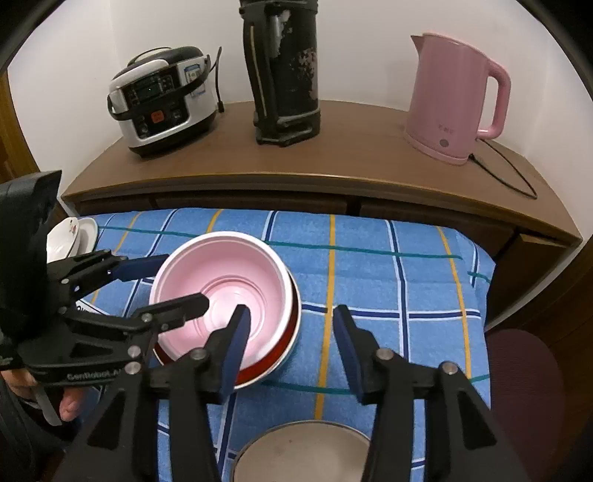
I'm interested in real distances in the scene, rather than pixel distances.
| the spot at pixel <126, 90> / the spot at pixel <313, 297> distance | 44.6 centimetres |
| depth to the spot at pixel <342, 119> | 41.1 centimetres |
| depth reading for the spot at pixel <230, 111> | 49.4 centimetres |
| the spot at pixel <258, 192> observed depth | 31.9 centimetres |
